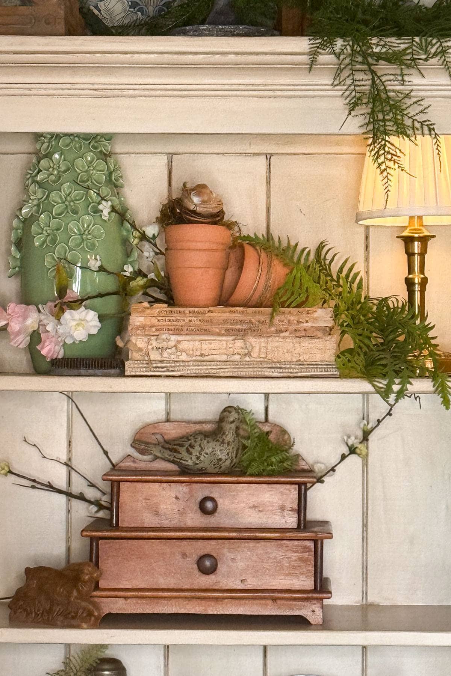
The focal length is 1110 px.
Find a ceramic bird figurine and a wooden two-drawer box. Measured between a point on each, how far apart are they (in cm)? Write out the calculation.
Ceramic bird figurine: at (201, 447), depth ≈ 133.3 cm
Wooden two-drawer box: at (209, 545), depth ≈ 132.1 cm
Gap across the image ≈ 11.7 cm
Depth gap = 133.3 - 132.1 = 1.2 cm
Distance = √(gap across the image² + depth gap²) = √(11.7² + 1.2²) = 11.8 cm
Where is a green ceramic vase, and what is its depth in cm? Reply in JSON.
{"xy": [72, 233], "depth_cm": 134.7}
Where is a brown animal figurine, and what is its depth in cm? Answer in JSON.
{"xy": [57, 597], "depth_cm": 131.3}
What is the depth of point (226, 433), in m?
1.338
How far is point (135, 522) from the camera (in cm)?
132.9
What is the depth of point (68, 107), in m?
1.272
